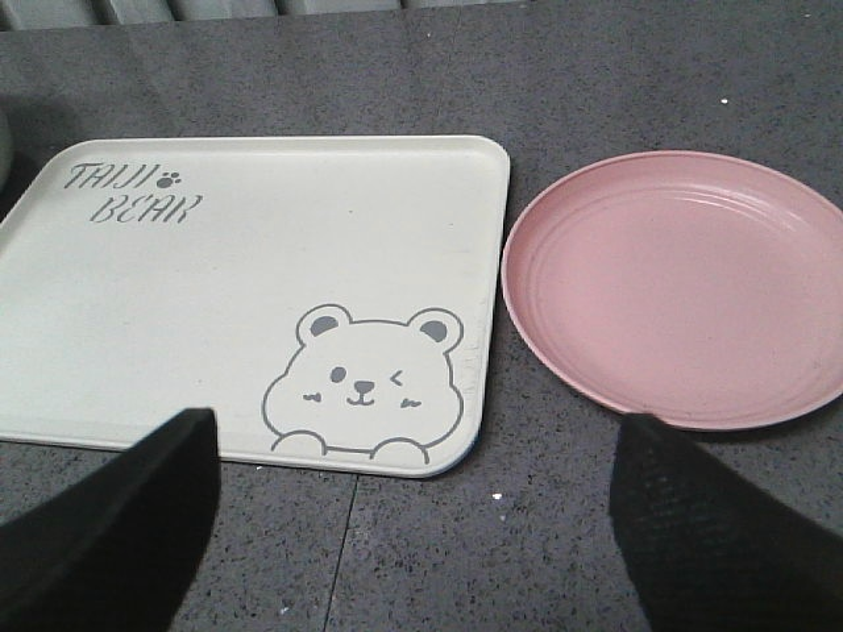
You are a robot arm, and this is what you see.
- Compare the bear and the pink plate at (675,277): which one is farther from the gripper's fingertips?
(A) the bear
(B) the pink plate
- B
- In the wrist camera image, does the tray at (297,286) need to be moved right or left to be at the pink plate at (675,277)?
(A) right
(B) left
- A
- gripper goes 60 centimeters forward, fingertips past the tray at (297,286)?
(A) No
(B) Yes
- B
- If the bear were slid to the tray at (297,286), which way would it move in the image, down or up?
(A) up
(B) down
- A
